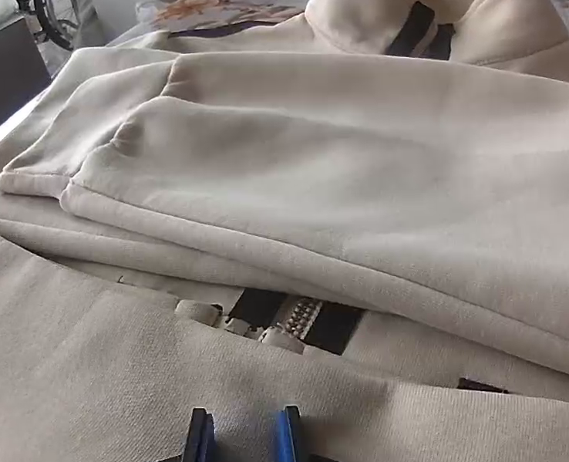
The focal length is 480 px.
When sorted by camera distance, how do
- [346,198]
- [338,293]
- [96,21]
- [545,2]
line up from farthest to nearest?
[96,21]
[545,2]
[346,198]
[338,293]

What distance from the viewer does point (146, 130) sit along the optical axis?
22.5 centimetres

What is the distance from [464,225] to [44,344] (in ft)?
0.50

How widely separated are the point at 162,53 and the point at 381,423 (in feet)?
0.92

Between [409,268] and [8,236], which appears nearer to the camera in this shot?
[409,268]

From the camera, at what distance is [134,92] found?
0.26 meters

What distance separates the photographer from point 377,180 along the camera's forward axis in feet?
0.61

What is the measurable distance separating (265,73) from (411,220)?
130 mm

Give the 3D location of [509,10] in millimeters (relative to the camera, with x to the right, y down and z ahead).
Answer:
(139, -143, 250)

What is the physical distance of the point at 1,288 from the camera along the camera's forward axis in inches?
6.58

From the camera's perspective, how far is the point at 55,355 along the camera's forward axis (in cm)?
14.2

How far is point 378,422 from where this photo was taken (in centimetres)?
11.6

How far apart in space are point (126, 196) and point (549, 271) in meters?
0.16

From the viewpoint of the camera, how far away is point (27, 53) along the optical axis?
46.93 inches

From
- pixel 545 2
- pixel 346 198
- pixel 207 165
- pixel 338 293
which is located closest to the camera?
pixel 338 293

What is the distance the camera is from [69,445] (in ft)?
0.38

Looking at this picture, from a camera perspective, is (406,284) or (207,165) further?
(207,165)

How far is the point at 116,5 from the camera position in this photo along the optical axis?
5.013ft

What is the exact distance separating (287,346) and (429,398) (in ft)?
0.15

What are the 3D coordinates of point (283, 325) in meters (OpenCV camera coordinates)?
(0.000, 0.030, 0.151)

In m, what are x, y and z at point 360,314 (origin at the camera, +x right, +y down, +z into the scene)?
(0.025, 0.026, 0.149)

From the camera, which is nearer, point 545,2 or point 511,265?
point 511,265

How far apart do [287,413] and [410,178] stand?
0.11 meters
